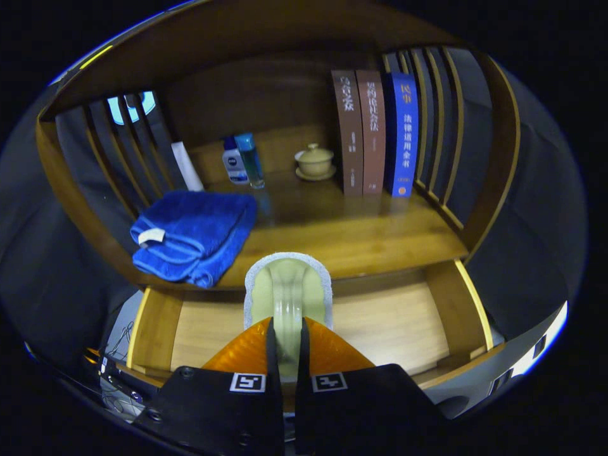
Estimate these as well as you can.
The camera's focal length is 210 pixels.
Prompt: Give me the range from the camera to the folded blue towel located at 193,235.
Response: 24.8 cm.

Prompt: Depth-wise, the lidded cup located at 314,162 or the open drawer located at 387,323: which comes first?
Response: The open drawer.

Prompt: Estimate how far from the lens the spot at 238,301 is.
Response: 35.0 cm.

Prompt: How far does the camera sit from the worktop located at 323,234?
Response: 30.3 cm.

Prompt: Please verify whether the lens is less than 70 cm from the spot at 279,150. (yes/no)
Response: Yes.

Prompt: Would you say the spot at 436,215 sits under 70 cm away from the camera? (yes/no)
Response: Yes.

Prompt: Can you tell if the spot at 153,205 is closer to the camera than the spot at 322,186? (yes/no)
Response: Yes.

